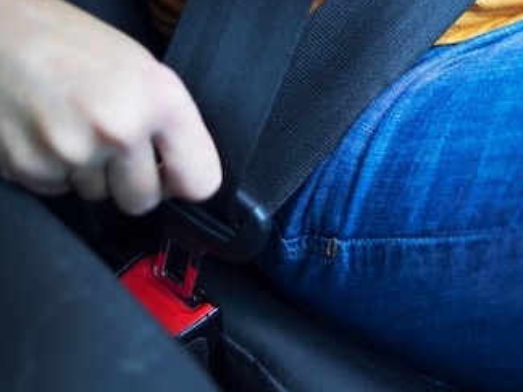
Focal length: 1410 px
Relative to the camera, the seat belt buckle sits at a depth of 0.592 m.
